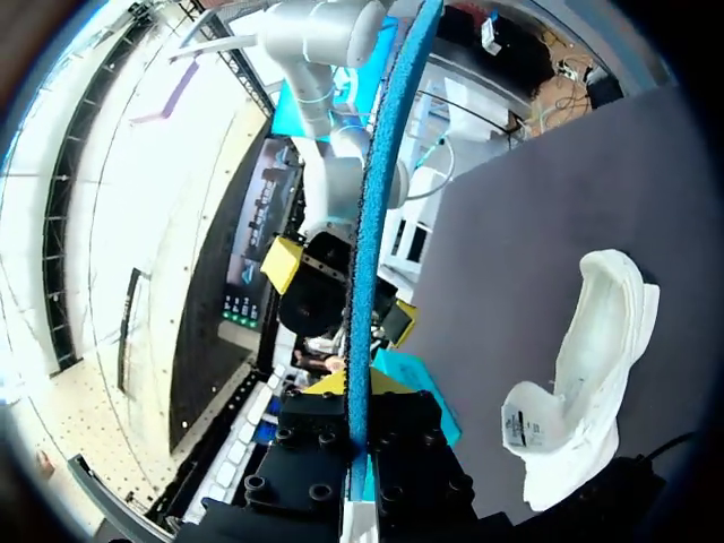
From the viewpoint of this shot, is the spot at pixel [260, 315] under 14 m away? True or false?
True
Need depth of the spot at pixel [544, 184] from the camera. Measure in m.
Approximately 0.332 m
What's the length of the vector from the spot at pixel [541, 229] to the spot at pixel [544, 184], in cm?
Approximately 9.3 cm
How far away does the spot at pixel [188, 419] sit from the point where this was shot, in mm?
Approximately 4544 mm
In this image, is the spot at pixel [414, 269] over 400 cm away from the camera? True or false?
False
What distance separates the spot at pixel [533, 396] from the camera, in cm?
Approximately 14.7 cm
